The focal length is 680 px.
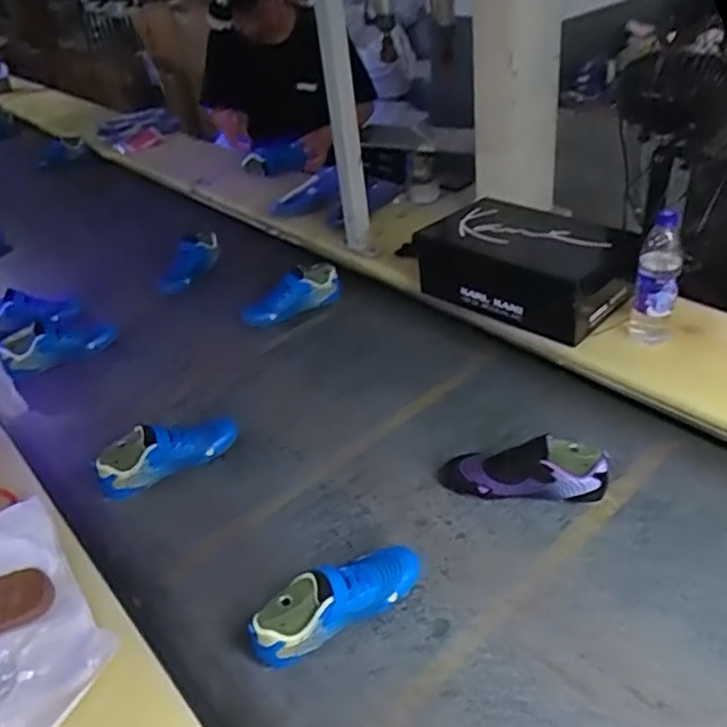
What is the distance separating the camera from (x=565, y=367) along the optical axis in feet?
3.862

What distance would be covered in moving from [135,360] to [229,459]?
1.277 ft

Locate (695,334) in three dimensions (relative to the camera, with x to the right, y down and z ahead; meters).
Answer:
(0.595, -0.052, 1.218)

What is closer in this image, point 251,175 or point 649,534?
point 649,534

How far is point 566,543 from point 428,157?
1.366 meters

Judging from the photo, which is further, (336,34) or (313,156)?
(313,156)

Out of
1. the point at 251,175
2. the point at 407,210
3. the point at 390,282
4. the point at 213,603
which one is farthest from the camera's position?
the point at 251,175

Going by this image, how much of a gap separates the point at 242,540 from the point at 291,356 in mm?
485

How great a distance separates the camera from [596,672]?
0.749 m

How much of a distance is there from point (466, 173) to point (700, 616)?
1.491m

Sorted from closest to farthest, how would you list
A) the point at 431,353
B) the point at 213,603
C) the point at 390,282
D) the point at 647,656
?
the point at 647,656, the point at 213,603, the point at 431,353, the point at 390,282

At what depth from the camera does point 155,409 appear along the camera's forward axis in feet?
4.097

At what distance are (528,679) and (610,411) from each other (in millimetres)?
489

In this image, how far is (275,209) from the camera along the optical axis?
73.06 inches

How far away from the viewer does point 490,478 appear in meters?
0.976

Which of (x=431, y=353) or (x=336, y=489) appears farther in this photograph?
(x=431, y=353)

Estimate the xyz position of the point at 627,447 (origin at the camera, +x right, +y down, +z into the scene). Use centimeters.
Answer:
(40.3, 12.9, 103.7)

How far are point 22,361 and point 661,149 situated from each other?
54.94 inches

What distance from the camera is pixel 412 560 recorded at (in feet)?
2.875

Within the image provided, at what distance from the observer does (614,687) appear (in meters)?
0.734

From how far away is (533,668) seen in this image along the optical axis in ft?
2.494

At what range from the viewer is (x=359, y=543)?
941 millimetres

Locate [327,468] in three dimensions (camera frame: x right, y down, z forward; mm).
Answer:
(-56, 161, 1041)
